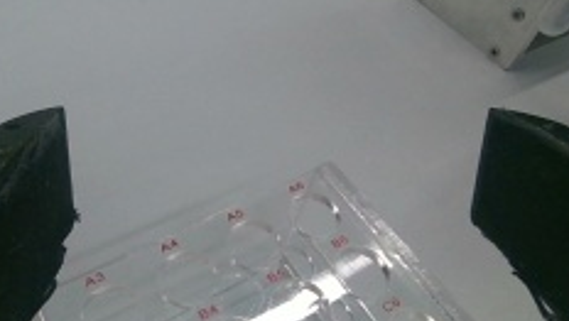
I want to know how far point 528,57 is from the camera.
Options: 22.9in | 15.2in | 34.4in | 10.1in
15.2in
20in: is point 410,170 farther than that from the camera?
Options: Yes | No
No
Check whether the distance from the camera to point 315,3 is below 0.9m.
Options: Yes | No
Yes
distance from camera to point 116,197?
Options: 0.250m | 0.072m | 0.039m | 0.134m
0.250m
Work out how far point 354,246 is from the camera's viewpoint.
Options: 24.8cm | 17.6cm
17.6cm
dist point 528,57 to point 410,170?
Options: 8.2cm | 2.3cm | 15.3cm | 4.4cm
15.3cm
